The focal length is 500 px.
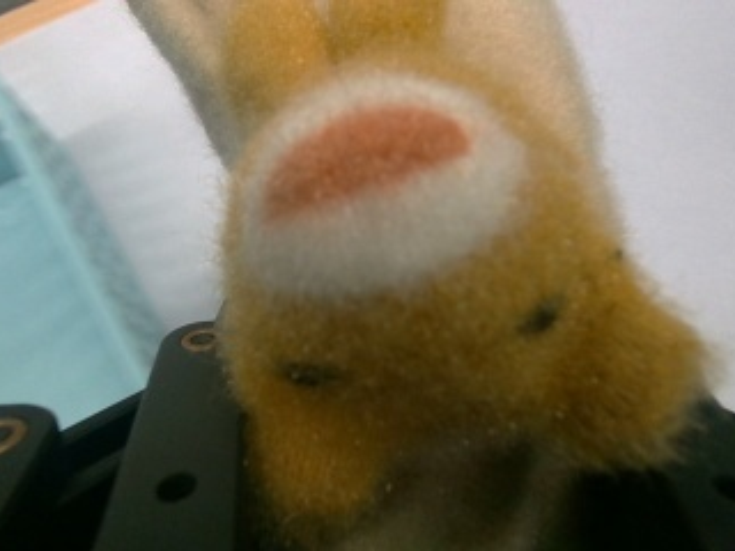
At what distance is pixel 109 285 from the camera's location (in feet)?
0.550

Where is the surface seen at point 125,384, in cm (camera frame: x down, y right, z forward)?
(4.9, -10.8, 21.9)

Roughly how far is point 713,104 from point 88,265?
0.312 meters

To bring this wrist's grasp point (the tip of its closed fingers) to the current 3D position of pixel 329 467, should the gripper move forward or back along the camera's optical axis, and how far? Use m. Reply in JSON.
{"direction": "back", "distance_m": 0.050}

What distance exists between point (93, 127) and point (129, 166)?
0.032m

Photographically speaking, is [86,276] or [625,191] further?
[625,191]

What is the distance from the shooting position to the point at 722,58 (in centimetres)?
28.1

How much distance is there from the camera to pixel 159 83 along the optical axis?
26.6 cm

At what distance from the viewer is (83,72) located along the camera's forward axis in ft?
0.876

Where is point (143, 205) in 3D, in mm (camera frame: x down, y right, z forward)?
(-35, -111, 245)

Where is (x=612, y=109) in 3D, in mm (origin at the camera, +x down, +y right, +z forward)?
(-90, 131, 270)

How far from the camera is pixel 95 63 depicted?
0.269 meters

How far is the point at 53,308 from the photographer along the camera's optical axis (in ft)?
0.746

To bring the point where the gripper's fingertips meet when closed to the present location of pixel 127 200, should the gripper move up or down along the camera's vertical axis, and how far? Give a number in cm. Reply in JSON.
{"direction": "up", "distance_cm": 3.9}

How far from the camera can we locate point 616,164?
0.852ft

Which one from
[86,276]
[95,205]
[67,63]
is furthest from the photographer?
[67,63]

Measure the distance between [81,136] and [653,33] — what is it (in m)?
0.320

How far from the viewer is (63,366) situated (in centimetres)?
22.0

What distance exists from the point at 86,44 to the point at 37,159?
0.141 meters

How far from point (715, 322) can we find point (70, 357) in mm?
298

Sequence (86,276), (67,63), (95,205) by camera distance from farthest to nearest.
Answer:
(67,63)
(95,205)
(86,276)

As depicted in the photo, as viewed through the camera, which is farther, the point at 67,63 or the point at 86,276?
the point at 67,63

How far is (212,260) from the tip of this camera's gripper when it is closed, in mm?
150

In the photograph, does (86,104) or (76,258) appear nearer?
(76,258)

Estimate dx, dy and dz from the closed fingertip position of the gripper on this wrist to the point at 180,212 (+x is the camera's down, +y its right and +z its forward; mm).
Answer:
(-33, -100, 133)

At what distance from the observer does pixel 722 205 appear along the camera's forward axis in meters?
0.254

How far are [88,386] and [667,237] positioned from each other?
282 millimetres
